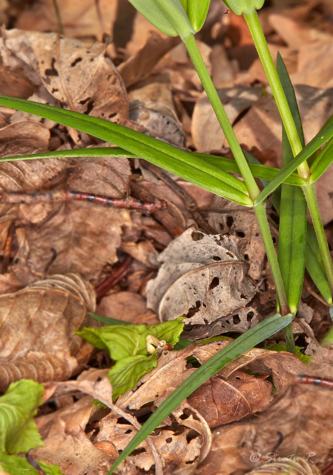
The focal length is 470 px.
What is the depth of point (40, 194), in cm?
11.7
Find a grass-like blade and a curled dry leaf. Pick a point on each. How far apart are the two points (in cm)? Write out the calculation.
Grass-like blade: pixel (291, 208), depth ≈ 10.3 cm
Curled dry leaf: pixel (200, 279), depth ≈ 11.1 cm
Offset across the image ≈ 2.6 cm
Depth offset = 11.1 − 10.3 = 0.8 cm
Total distance = √(offset across the image² + depth offset²) = √(2.6² + 0.8²) = 2.7 cm
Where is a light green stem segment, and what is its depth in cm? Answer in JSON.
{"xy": [277, 88], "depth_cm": 9.3}
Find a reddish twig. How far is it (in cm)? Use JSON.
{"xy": [114, 278], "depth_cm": 13.2}
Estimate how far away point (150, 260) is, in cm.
13.0
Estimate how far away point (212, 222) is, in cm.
12.3
